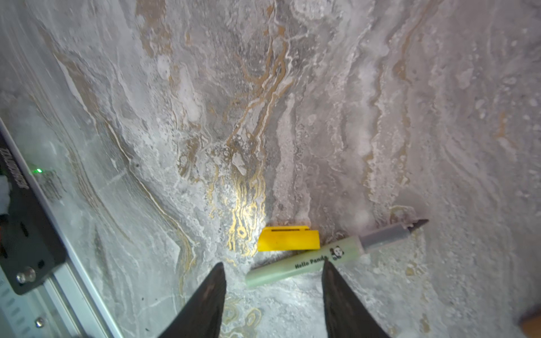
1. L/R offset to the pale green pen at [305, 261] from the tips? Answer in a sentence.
It comes to 2 cm to the right.
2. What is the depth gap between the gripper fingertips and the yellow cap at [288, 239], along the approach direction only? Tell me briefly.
Something like 3 cm.
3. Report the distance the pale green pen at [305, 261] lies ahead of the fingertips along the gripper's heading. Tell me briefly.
Still 2 cm.
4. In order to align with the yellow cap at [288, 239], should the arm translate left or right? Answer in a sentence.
It's right for the yellow cap at [288, 239].
